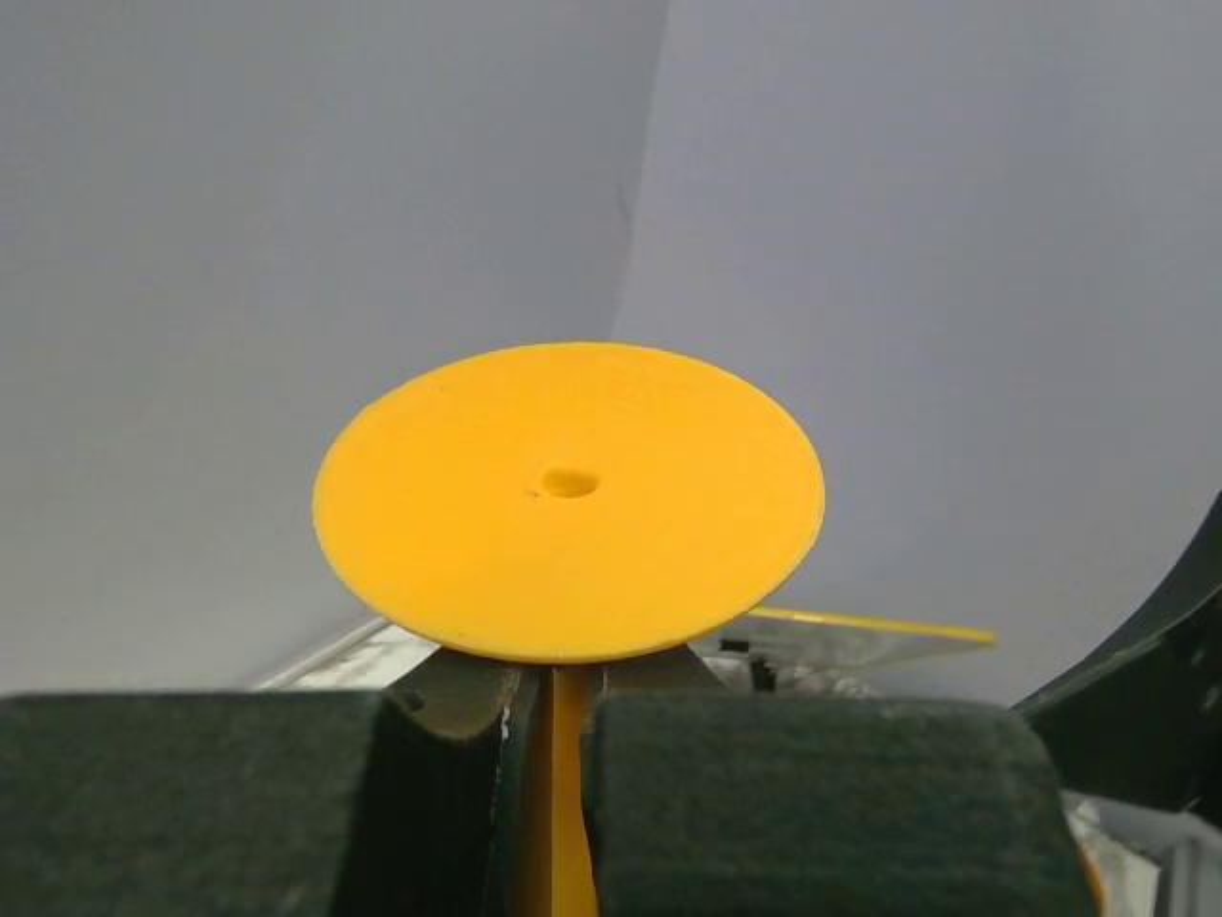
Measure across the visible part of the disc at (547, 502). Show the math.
Real span ~ 7.3 cm
Edges: (314, 502), (823, 502)
Span in the image = 823 - 314 = 509 px
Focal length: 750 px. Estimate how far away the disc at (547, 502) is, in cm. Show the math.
Distance from the camera = focal length * real span / span in the image = 750 * 7.3 / 509 = 10.8 cm
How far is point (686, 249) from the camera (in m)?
0.81
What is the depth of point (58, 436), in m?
0.46
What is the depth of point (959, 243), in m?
0.64
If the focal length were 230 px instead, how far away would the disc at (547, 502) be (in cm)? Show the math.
Distance from the camera = focal length * real span / span in the image = 230 * 7.3 / 509 = 3.3 cm
